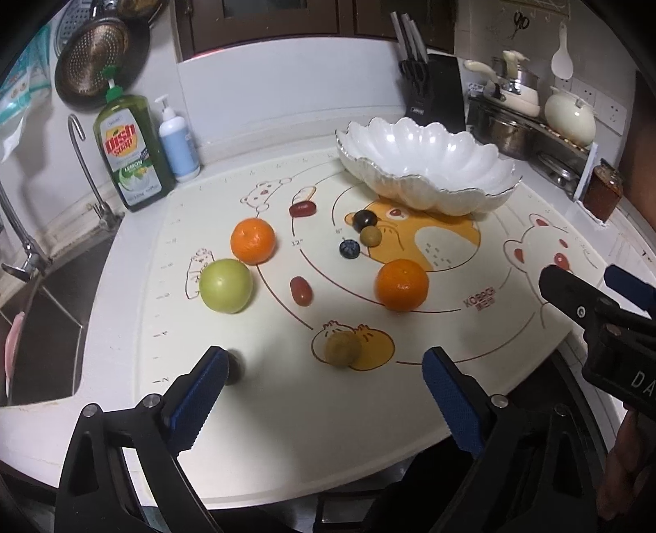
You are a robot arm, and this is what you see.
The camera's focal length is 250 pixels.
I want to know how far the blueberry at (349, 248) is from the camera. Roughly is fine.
0.25 m.
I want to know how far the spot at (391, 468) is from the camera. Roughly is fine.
0.14 m.
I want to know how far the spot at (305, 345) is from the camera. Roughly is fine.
0.20 m.
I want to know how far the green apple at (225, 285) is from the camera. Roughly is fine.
0.20 m.
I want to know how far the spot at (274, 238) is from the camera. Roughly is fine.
0.25 m.
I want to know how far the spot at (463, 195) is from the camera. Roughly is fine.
0.23 m.
